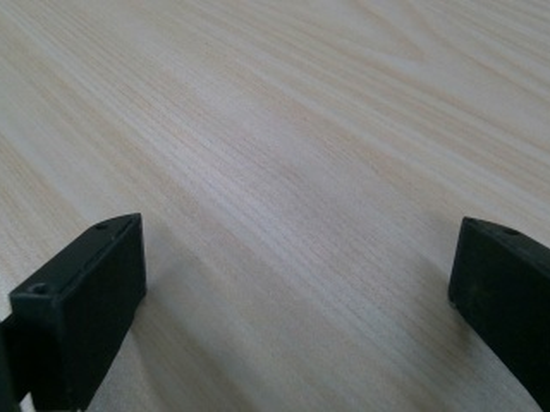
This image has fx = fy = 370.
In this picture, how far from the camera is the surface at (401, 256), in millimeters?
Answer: Approximately 109 mm.
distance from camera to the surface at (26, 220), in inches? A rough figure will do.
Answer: Estimated at 4 in.
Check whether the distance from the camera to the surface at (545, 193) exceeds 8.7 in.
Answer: no
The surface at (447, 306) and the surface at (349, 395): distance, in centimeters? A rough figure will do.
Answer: I'd say 4 cm.
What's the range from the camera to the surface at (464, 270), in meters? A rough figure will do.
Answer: I'd estimate 0.09 m.
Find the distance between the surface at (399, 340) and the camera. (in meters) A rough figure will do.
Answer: Approximately 0.10 m.
